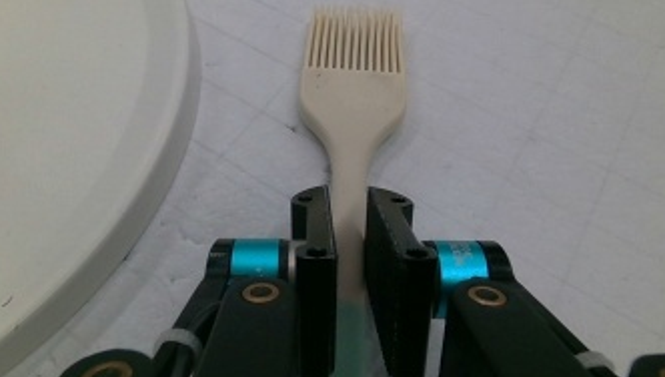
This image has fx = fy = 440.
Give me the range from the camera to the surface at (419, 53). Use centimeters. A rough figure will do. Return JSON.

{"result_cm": 15}

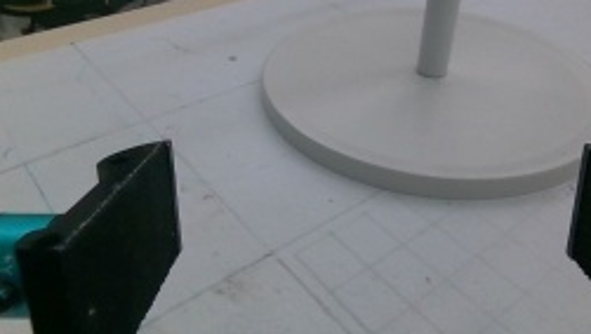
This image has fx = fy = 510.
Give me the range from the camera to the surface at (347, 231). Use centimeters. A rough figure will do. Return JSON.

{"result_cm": 22}

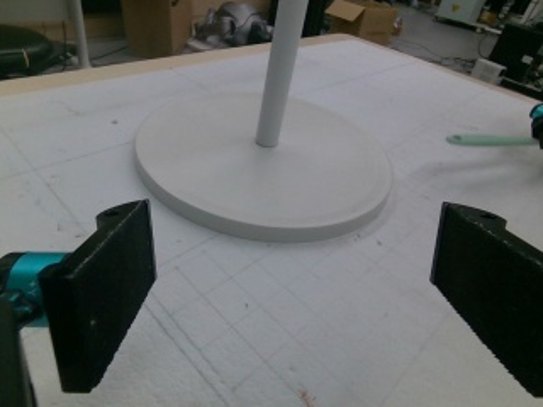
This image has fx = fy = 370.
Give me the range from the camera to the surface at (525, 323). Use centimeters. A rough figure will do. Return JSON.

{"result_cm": 7}

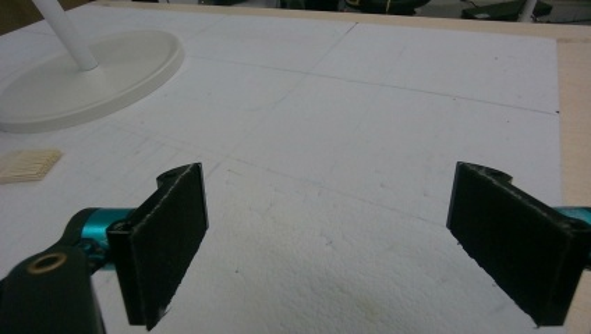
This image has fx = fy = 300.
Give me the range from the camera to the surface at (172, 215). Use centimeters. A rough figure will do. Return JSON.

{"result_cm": 8}

